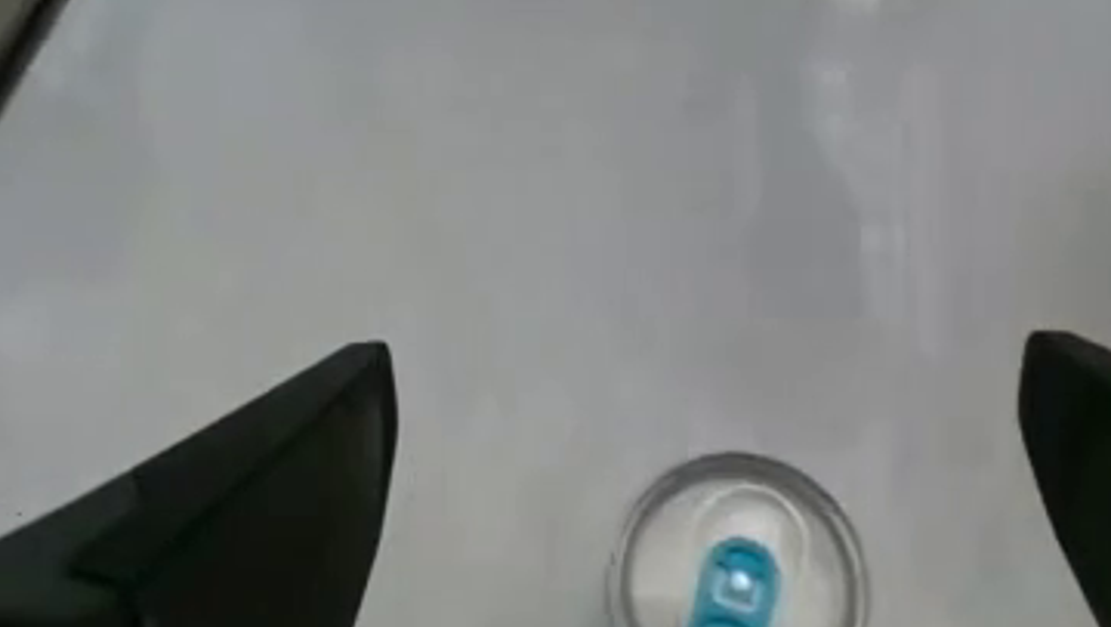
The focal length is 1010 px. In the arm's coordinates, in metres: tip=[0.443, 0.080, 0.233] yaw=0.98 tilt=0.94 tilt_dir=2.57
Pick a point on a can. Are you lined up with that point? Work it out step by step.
Can: at (732, 569)
Spot straight below the gripper: (679, 618)
Gap right in the image ≈ 0.011 m
Gap up in the image ≈ 0.009 m
Image right, in the arm's axes = (cos(yaw), sin(yaw)) = (cos(0.98), sin(0.98)) = (0.557, 0.830)
Image up, in the arm's axes = (-sin(yaw), cos(yaw)) = (-0.830, 0.557)
Move = gap right * image right + gap up * image up = 0.011 * (0.557, 0.830) + 0.009 * (-0.830, 0.557) = (-0.001, 0.014) m
Goal = tip + move = (0.443, 0.080) + (-0.001, 0.014) = (0.442, 0.094) m
Length of the move = sqrt((-0.001)^2 + 0.014^2) = 0.014 m
Lined up (within 0.02 m)? 0.014 < 0.02, so yes
